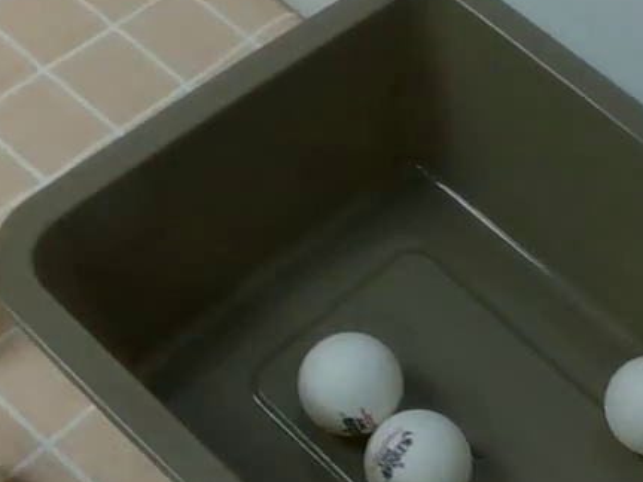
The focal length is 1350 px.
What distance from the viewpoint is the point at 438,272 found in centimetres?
58.1

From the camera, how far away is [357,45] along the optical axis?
1.803ft

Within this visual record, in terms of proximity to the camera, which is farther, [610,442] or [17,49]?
[17,49]

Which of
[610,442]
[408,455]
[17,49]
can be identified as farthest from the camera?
[17,49]

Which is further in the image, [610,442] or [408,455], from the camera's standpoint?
[610,442]

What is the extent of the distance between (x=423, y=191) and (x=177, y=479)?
21.8 cm

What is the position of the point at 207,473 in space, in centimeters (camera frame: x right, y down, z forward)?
(-3.5, 7.3, 43.2)

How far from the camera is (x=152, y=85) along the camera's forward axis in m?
0.64

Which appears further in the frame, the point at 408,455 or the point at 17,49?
the point at 17,49

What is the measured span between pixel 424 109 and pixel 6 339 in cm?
19.6

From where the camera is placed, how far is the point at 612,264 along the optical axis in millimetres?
552

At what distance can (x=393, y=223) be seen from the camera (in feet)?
1.95

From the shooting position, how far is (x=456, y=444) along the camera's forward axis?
1.639ft

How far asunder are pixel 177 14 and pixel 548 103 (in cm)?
20.7

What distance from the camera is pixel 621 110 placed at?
517mm

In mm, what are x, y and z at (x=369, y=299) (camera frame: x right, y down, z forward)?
(20, 25, 574)

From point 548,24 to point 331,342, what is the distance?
0.508ft

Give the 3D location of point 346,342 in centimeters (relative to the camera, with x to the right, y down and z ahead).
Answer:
(0.9, 4.0, 52.5)

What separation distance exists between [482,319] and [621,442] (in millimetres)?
82

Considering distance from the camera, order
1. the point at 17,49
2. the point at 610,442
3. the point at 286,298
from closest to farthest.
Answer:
the point at 610,442 < the point at 286,298 < the point at 17,49

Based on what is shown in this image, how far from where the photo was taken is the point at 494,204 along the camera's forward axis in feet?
1.93

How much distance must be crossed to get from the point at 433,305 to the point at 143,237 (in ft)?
0.42

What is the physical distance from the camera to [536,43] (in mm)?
534
